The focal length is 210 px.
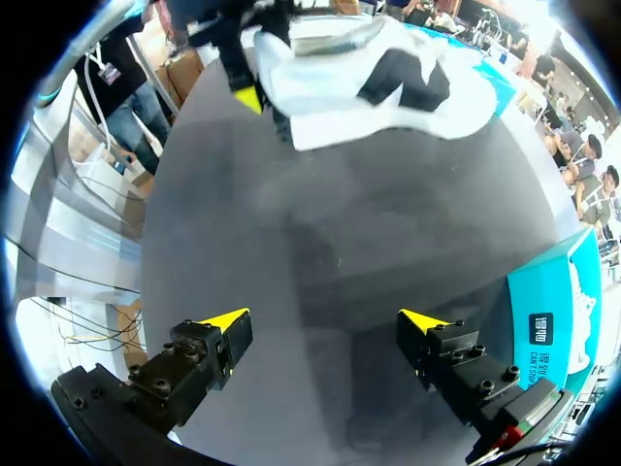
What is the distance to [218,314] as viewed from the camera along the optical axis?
243 millimetres

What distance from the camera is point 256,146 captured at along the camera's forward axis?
0.327m

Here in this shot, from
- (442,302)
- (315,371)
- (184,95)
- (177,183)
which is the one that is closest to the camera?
(315,371)

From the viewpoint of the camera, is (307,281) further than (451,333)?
Yes

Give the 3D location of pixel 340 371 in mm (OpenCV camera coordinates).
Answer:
(20, 169, 221)

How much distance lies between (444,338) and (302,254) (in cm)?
21.9

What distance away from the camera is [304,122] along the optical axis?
16.3cm

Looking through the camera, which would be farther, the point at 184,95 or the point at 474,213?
the point at 184,95

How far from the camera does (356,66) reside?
11.9cm

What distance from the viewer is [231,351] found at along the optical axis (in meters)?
0.076

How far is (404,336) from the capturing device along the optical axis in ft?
0.313

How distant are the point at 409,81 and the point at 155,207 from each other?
1.467ft

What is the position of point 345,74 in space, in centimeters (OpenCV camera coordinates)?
(1.8, -13.4, 12.5)

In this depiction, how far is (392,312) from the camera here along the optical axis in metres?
0.242

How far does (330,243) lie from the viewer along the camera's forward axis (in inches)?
10.68

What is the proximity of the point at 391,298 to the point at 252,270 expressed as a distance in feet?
0.616

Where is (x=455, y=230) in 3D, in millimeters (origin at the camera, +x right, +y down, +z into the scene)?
(206, -13, 273)

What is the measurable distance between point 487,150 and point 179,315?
0.692 meters

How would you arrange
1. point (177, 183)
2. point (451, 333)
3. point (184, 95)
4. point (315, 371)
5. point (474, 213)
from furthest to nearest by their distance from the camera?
point (184, 95)
point (177, 183)
point (474, 213)
point (315, 371)
point (451, 333)

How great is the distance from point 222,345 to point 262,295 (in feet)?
0.620

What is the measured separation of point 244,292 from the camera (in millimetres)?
253

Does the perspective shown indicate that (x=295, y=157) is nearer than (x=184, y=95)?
Yes

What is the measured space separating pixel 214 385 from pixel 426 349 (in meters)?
0.089
